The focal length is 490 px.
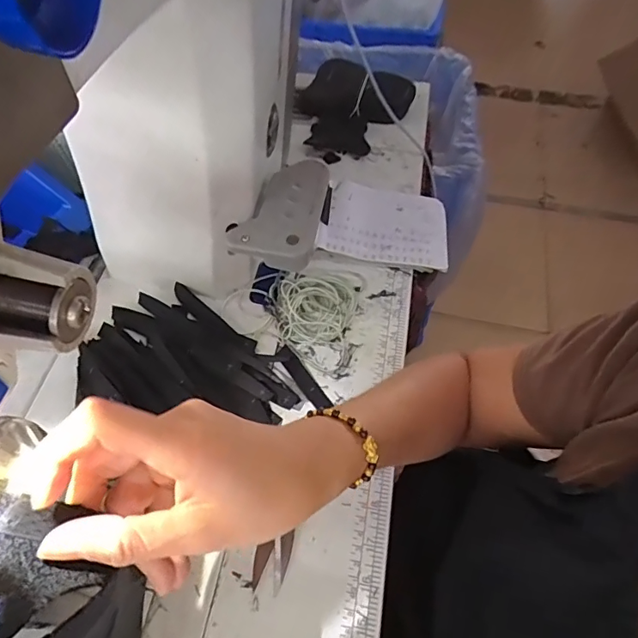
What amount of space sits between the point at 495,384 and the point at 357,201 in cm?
25.3

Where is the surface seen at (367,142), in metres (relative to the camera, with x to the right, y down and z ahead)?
(0.059, -0.217, 0.598)

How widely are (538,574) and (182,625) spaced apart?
0.762ft

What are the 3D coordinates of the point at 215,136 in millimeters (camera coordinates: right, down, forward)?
(-69, -122, 325)

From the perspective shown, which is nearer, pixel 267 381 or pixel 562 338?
pixel 562 338

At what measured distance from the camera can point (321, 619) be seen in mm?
331

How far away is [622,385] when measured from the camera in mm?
244

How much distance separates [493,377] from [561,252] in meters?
1.306

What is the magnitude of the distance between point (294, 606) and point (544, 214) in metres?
1.448

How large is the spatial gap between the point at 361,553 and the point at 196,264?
271 millimetres

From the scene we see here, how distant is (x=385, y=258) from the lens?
491 millimetres

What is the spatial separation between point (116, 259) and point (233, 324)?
0.393 feet

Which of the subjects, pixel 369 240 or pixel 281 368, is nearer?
pixel 281 368

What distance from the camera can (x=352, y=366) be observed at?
17.09 inches

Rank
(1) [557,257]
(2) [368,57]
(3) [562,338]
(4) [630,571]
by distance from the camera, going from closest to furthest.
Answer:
1. (4) [630,571]
2. (3) [562,338]
3. (2) [368,57]
4. (1) [557,257]

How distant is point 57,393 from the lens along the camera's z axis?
1.290 ft

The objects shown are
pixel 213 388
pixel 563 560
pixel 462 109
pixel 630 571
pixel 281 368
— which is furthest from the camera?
pixel 462 109

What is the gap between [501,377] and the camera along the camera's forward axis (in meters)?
0.362

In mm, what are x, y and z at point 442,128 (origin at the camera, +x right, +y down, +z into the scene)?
(255, -393, 999)

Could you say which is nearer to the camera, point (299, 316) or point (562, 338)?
point (562, 338)

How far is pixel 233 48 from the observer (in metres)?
0.281

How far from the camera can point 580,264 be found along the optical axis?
150.7cm

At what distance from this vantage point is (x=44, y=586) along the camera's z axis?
0.599ft
